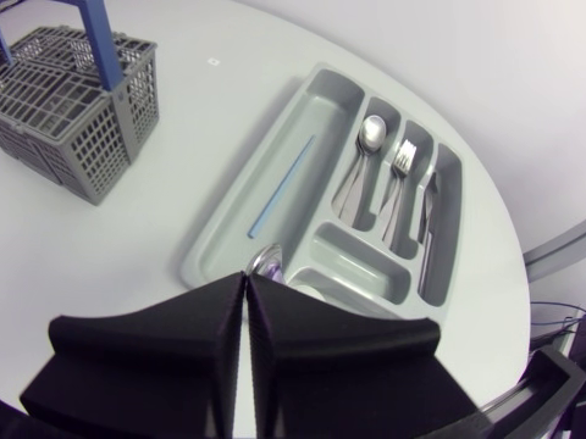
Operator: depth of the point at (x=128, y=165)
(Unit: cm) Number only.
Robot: 27.5
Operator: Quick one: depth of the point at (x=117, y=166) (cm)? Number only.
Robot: 25.4
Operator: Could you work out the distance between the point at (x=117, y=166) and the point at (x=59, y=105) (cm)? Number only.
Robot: 10.7
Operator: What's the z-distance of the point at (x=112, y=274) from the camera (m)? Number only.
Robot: 0.229
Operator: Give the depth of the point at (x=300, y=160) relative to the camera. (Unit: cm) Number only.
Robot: 35.1
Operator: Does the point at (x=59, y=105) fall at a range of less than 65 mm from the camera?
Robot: No
